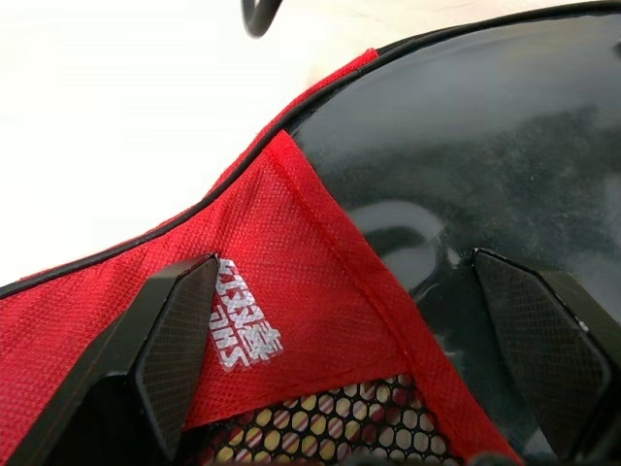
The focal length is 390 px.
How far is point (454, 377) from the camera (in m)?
0.086
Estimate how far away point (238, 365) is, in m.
0.089
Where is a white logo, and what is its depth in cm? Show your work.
Position in the image: (245, 337)
Opposite edges: (220, 262), (255, 362)
Apparent span = sqrt((255 - 220)^2 + (362 - 262)^2) = 106 px
True span ≈ 2.7 cm
Distance = focal length * true span / apparent span = 390 * 2.7 / 106 = 9.9 cm
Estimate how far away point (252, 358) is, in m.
0.089
